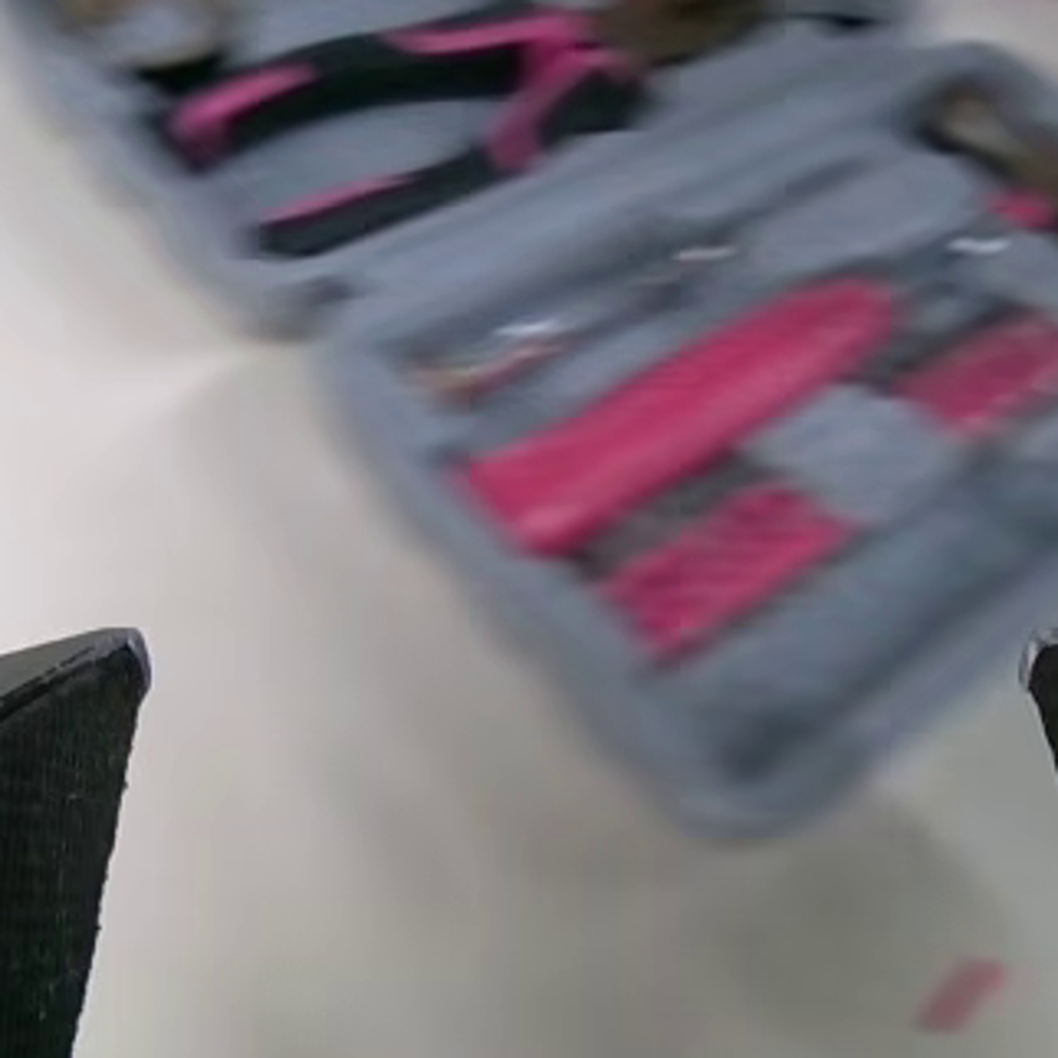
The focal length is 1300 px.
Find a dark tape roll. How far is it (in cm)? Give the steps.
Pixel: (159, 18)
Edge pixels: (64, 23), (238, 23)
Span in the image = 238 − 64 = 174 px
Physical span ≈ 3.7 cm
Depth = focal length × physical span / span in the image = 1300 × 3.7 / 174 = 27.6 cm
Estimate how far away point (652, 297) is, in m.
0.26
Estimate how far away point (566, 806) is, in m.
0.20
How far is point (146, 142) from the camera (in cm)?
25.9
